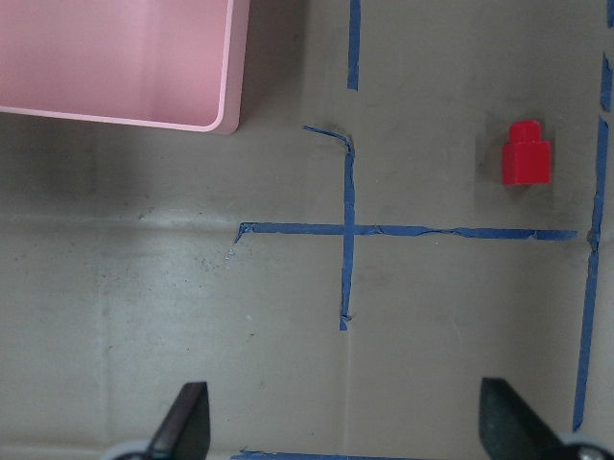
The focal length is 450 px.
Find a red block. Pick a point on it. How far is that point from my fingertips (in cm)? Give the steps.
Where the fingertips would meet: pixel (341, 390), depth ≈ 16.0 cm
Red block: pixel (528, 157), depth ≈ 39.5 cm
Forward = object depth - fingertip depth = 39.5 - 16.0 = 23.5 cm
Right of the fingertips ≈ 18.3 cm
Down from the fingertips ≈ -12.2 cm
Total distance = √(forward² + right² + down²) = √(23.5² + 18.3² + (-12.2)²) = 32.2 cm
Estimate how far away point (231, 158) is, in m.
0.437
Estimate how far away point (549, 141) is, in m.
0.424
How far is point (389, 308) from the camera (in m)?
0.445
